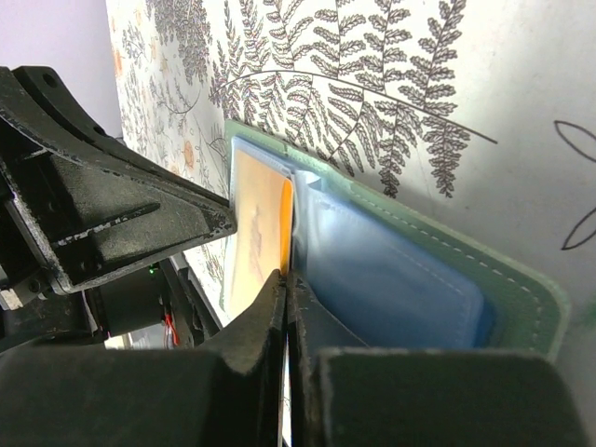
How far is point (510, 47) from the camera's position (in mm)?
72

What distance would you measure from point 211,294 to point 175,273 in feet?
0.368

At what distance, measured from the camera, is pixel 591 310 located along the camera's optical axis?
0.068 meters

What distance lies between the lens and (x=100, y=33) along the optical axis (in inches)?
20.56

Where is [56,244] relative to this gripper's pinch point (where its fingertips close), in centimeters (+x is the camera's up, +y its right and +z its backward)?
(1.1, -10.2, -2.3)

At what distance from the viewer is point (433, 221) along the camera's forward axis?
95 mm

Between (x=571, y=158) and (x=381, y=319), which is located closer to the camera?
(x=571, y=158)

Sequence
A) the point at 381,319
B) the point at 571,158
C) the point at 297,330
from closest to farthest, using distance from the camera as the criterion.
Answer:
the point at 571,158 < the point at 297,330 < the point at 381,319

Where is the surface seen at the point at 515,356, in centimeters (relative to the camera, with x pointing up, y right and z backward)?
(-1.1, 1.8, -3.4)

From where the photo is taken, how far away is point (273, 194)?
0.157 m

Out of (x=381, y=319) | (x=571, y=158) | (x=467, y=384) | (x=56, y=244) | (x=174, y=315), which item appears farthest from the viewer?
(x=174, y=315)

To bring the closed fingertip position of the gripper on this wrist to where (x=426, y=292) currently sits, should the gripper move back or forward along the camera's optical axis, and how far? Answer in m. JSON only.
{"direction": "back", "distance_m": 0.050}

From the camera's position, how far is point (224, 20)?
0.571ft

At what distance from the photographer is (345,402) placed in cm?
3.1

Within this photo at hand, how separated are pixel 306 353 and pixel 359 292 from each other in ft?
0.167

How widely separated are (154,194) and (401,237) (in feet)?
0.387

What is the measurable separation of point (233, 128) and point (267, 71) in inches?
1.70

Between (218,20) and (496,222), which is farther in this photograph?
(218,20)

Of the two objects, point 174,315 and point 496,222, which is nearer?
point 496,222

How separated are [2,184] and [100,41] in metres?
0.451

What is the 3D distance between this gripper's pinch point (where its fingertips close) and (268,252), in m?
0.025

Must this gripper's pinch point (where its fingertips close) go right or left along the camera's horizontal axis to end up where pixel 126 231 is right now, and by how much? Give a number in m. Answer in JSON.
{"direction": "left", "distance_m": 0.075}

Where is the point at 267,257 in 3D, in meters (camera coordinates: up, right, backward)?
(-0.015, -0.013, -0.173)

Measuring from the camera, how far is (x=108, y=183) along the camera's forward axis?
0.176 meters

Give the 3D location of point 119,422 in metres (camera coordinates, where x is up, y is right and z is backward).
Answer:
(-0.015, -0.014, -0.030)

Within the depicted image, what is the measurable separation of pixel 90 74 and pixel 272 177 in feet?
1.663

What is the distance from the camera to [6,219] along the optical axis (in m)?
0.172
